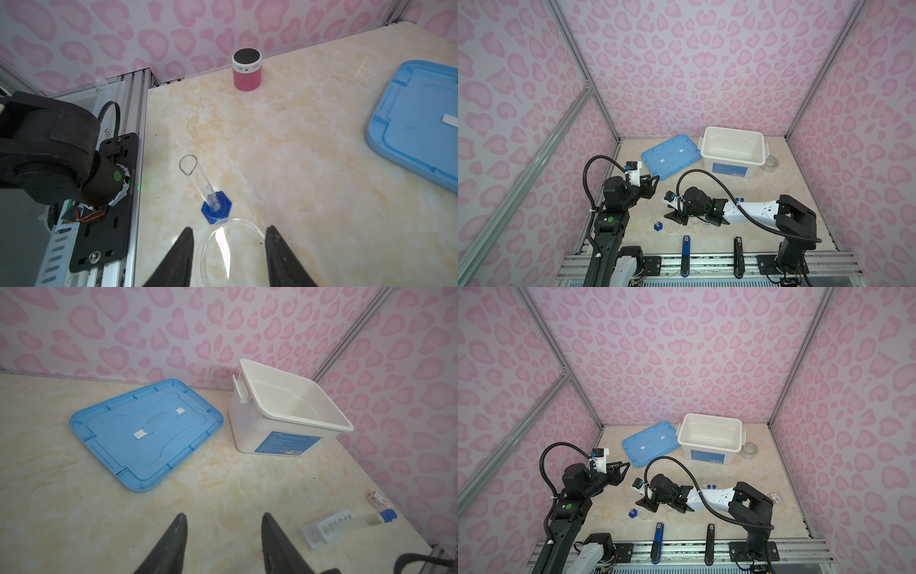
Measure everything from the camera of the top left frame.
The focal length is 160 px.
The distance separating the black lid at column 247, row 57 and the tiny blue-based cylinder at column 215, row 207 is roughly 27cm.
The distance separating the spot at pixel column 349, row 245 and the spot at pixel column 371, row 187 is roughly 8cm.
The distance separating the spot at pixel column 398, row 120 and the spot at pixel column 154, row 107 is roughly 46cm.
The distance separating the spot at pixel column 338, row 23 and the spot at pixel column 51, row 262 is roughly 79cm.
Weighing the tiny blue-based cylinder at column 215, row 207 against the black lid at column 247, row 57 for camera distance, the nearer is the tiny blue-based cylinder.
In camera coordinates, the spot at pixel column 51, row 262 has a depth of 22cm.
